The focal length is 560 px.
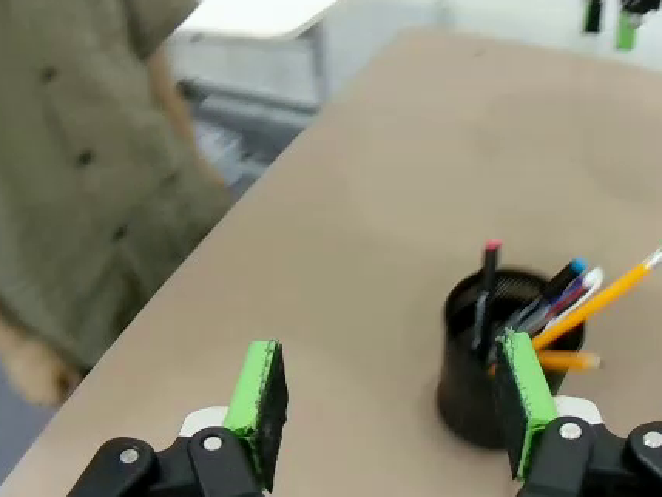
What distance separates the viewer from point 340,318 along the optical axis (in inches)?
17.10

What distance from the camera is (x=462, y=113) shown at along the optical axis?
62.9 cm

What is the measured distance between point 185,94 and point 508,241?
2.37m

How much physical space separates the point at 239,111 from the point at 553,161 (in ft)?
6.80

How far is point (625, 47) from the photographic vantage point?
1.445 ft

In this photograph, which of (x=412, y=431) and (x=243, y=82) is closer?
(x=412, y=431)

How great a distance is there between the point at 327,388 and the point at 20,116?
389 mm

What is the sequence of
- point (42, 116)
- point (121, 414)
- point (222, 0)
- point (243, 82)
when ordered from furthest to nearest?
point (243, 82), point (222, 0), point (42, 116), point (121, 414)

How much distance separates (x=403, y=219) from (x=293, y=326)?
148mm

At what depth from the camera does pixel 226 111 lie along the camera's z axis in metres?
2.46

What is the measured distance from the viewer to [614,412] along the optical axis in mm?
348

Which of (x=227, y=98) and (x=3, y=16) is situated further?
(x=227, y=98)

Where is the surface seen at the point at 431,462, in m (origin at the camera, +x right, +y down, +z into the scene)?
(0.063, 0.140, 0.343)

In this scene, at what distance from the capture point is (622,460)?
0.304ft

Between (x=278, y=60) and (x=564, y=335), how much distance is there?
2.18 meters

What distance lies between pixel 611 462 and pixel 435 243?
0.40m

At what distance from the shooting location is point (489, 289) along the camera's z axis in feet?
1.04

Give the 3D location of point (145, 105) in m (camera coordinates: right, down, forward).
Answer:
(-0.218, -0.163, 0.614)

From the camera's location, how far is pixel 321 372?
1.316ft

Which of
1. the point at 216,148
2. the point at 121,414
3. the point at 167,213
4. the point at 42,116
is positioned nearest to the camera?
the point at 121,414

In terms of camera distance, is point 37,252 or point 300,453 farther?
point 37,252

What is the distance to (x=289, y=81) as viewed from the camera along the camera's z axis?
7.653 ft

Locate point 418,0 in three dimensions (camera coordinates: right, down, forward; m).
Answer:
(0.290, -0.836, 1.745)
